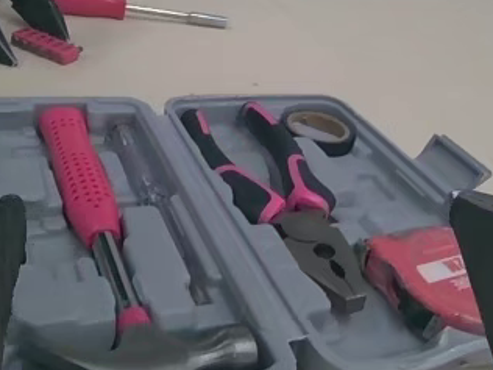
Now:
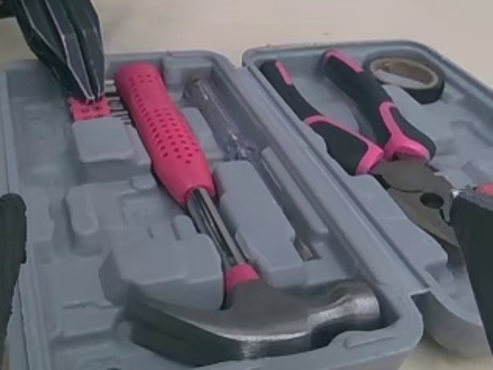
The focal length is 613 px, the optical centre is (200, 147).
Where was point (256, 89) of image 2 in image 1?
[173, 137]
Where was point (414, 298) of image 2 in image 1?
[292, 344]
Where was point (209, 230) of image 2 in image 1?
[109, 273]
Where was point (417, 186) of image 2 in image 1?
[312, 237]
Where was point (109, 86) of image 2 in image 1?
[32, 128]
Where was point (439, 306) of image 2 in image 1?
[314, 352]
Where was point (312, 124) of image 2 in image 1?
[223, 173]
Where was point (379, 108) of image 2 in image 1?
[288, 160]
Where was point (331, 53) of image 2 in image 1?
[250, 105]
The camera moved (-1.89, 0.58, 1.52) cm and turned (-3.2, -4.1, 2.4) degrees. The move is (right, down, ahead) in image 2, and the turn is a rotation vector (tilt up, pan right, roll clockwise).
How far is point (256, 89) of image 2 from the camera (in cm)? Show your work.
In image 1: (173, 137)
Lens distortion: small
Corrected for the turn = (173, 137) rotated by (3.2, 4.1, -2.4) degrees = (216, 103)
Parallax in x = 216 - 256 = -40 px
Pixels from centre = 216 - 200 = 16 px
Depth = (focal length * move right - pixels from centre * move ahead) / parallax = (613 * (-1.89) - 16 * 1.52) / (-40) = (-1158.57 - 24.32) / (-40) = -1182.89 / (-40) = 29.6 cm
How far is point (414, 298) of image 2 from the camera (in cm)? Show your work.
In image 1: (292, 344)
Lens distortion: small
Corrected for the turn = (292, 344) rotated by (3.2, 4.1, -2.4) degrees = (343, 304)
Parallax in x = 343 - 414 = -71 px
Pixels from centre = 343 - 200 = 143 px
Depth = (focal length * move right - pixels from centre * move ahead) / parallax = (613 * (-1.89) - 143 * 1.52) / (-71) = (-1158.57 - 217.36) / (-71) = -1375.93 / (-71) = 19.4 cm
